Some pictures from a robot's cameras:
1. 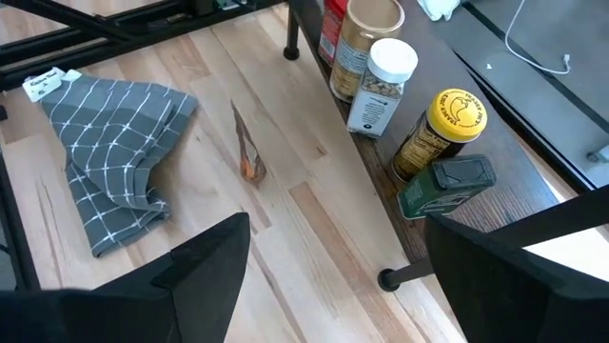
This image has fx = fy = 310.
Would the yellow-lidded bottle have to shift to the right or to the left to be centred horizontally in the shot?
left
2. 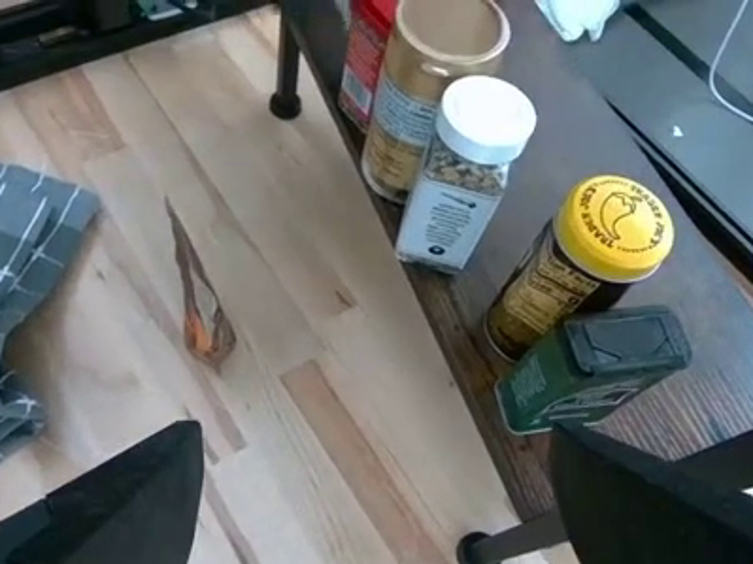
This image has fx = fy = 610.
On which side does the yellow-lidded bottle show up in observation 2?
right
